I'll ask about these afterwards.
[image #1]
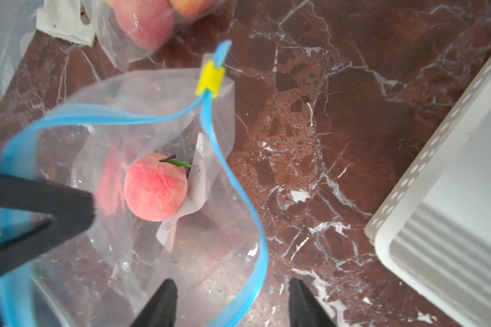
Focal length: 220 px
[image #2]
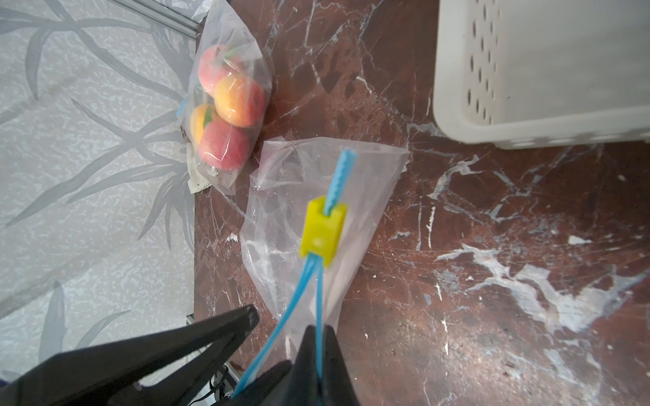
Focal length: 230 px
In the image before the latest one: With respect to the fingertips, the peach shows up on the left side of the frame.
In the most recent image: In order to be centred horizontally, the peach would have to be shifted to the right.
